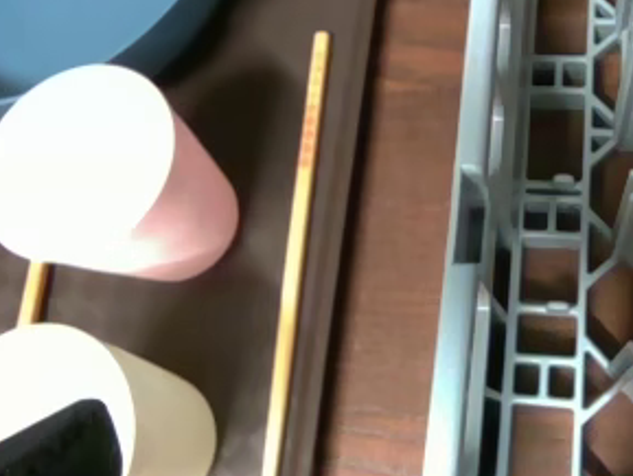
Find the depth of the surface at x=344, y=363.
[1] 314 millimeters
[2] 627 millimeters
1
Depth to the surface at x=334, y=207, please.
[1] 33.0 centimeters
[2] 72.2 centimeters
1
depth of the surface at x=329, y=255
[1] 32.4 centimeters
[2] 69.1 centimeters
1
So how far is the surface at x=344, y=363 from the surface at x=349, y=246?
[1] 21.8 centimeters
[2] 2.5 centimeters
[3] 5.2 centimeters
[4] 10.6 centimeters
3
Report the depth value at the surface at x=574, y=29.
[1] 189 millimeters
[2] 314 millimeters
2
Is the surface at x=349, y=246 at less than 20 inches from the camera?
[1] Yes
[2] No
1
